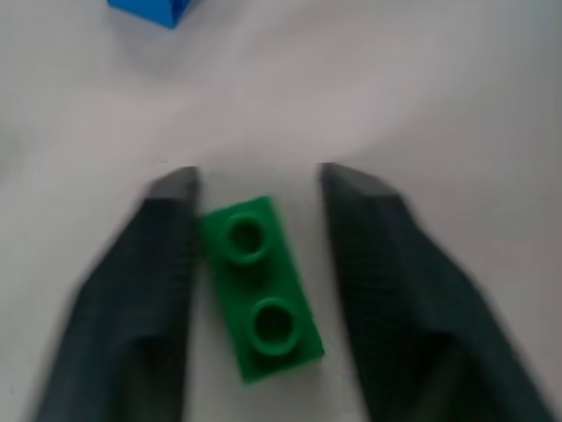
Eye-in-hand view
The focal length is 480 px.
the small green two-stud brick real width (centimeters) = 1.6
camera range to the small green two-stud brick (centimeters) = 9.1
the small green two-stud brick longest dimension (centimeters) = 3.3
